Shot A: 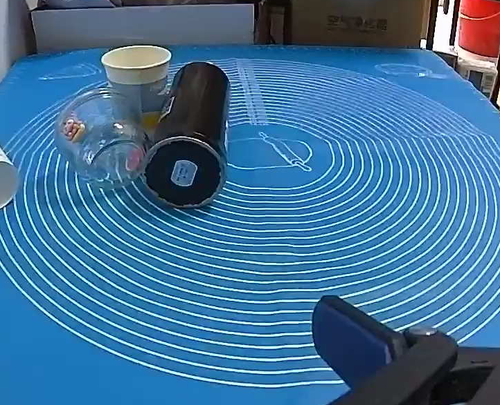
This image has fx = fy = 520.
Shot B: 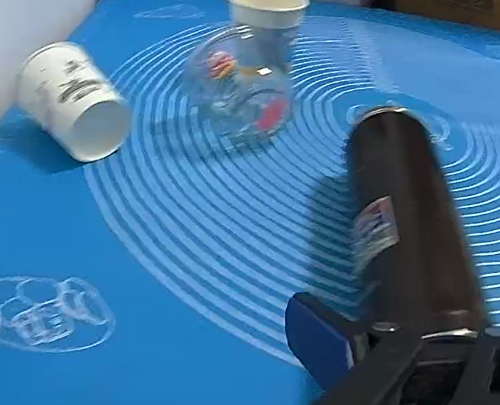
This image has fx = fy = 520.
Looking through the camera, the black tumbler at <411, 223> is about 259 millimeters away.
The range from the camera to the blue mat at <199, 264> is 297 millimeters.
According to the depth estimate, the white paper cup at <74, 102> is 334 millimeters from the camera.
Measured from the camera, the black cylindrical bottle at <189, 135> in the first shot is 405 millimeters away.
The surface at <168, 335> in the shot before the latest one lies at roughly 320 millimeters from the camera.
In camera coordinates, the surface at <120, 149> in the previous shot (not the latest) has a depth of 419 millimeters.
